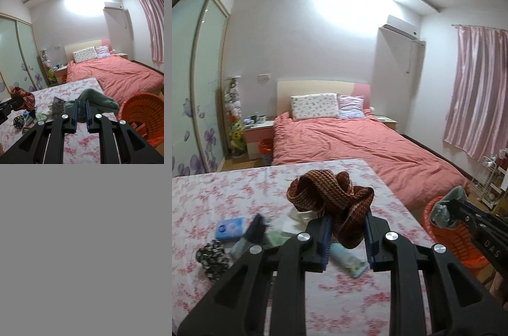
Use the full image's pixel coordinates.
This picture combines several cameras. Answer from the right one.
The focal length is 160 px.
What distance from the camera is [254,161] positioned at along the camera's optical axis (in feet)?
6.429

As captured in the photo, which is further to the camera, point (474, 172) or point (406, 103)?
point (406, 103)

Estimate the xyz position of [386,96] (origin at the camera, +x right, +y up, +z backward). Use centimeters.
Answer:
(83.2, 130.0, -260.8)

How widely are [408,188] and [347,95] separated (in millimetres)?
1895

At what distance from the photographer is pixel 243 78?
166.5 centimetres

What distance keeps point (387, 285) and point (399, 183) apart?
0.761 metres

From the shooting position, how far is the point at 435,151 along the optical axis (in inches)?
100.25

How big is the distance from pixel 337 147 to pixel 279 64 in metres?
1.583

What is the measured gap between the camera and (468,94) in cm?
164.8

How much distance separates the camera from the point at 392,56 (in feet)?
7.317

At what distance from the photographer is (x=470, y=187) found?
1.716 metres

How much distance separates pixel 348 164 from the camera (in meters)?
0.572

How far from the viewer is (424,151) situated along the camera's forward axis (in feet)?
4.830

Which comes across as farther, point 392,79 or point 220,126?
point 392,79

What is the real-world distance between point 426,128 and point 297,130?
236.4cm

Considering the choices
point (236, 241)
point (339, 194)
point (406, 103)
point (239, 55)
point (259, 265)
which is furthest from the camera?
point (406, 103)

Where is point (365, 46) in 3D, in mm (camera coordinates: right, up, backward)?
(377, 1972, -2011)
